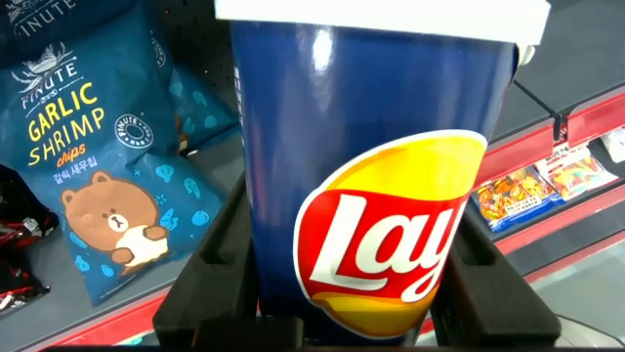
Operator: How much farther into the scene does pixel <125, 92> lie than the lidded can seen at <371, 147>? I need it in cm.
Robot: 23.0
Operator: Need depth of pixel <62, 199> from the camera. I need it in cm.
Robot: 27.6
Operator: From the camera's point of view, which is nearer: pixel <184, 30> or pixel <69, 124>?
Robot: pixel <69, 124>
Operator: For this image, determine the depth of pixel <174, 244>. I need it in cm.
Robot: 31.2
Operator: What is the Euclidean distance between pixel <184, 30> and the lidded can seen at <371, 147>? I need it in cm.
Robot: 45.5
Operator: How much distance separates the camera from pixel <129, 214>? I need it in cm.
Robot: 28.8
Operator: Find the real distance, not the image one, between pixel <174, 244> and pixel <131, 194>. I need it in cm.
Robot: 6.6
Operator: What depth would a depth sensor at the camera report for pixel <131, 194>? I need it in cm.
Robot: 28.1
